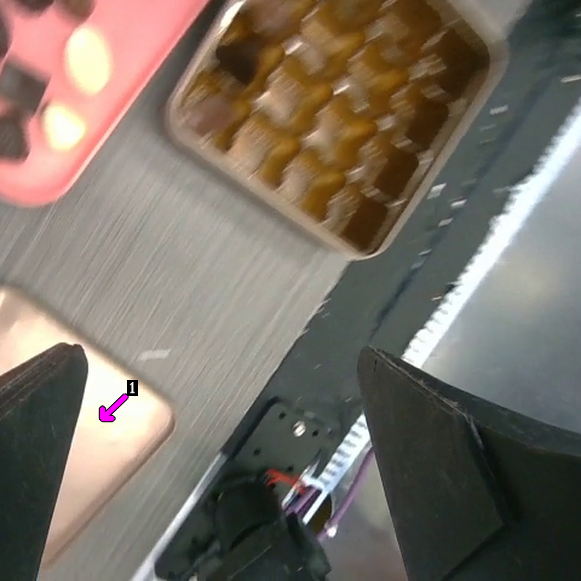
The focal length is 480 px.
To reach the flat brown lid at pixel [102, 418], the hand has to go left.
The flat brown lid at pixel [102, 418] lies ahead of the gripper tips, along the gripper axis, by 9 cm.
